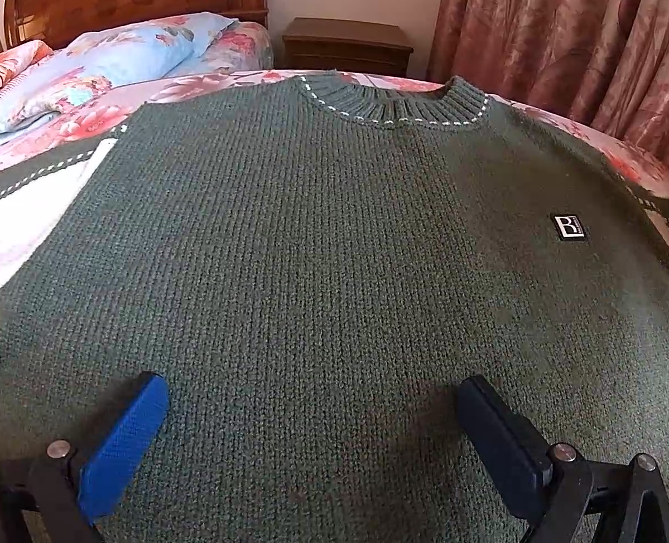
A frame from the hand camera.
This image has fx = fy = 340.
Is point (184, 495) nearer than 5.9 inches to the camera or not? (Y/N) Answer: Y
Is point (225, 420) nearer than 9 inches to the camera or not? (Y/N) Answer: Y
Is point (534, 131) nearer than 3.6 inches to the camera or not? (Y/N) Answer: N
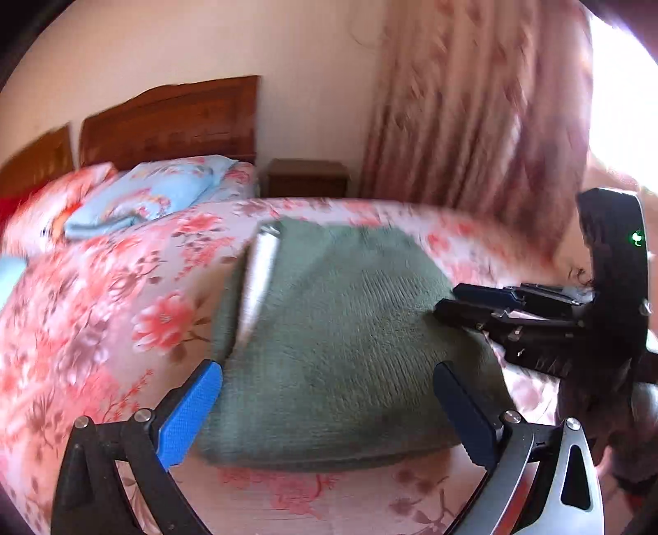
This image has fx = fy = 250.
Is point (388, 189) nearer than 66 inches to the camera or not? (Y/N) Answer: Y
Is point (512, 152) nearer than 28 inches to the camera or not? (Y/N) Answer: Y
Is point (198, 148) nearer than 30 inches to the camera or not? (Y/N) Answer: N
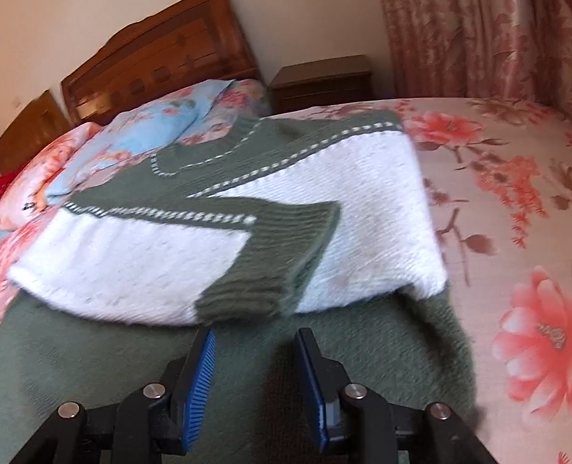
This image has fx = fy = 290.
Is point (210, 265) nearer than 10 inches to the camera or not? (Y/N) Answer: Y
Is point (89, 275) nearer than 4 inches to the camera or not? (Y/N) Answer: N
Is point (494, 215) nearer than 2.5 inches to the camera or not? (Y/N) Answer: N
